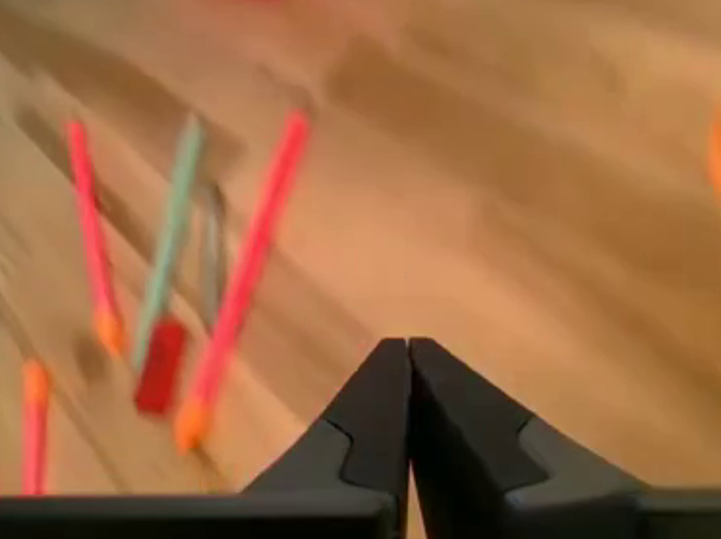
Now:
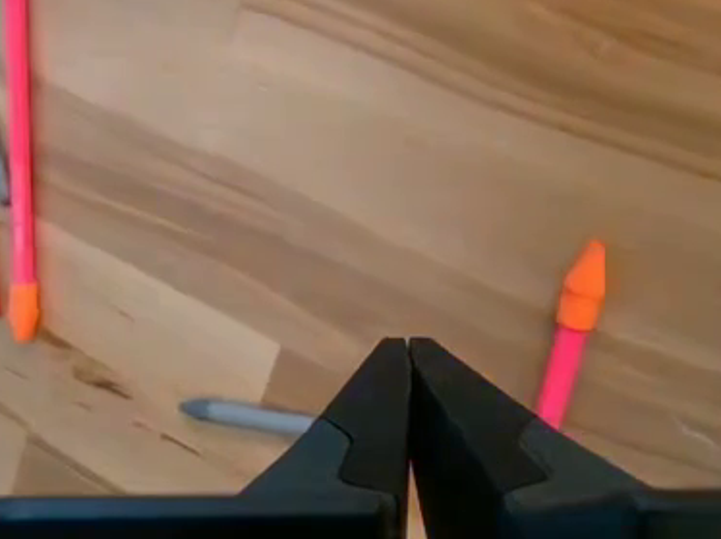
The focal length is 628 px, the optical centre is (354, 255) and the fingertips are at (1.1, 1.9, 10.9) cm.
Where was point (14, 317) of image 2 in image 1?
[178, 425]
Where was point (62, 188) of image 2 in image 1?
[260, 333]
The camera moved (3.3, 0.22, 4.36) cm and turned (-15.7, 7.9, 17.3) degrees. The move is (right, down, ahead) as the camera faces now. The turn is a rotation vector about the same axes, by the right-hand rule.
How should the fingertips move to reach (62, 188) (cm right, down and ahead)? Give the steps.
Match in image 1: (260, 333)
Lens distortion: small
Without the rotation = (260, 333) rotated by (15.7, -7.9, -17.3) degrees = (172, 201)
Parallax in x = 172 - 62 = 110 px
Pixels from centre = 172 - 354 = -182 px
Depth = (focal length · move right - pixels from centre · move ahead) / parallax = (628 · 3.3 - (-182) · 4.36) / 110 = (2072.4 - (-793.52)) / 110 = 2865.92 / 110 = 26.1 cm
Right of the camera = (x - centre x) · depth / focal length = (62 - 354) · 26.1 / 628 = -12.1 cm
Down from the camera = (y - centre y) · depth / focal length = (188 - 255) · 26.1 / 628 = -2.8 cm
Offset = (right, down, depth) - fingertips = (-12.1, -2.8, 26.1) - (1.1, 1.9, 10.9) = (-13.2, -4.7, 15.2) cm
Between the fingers? no
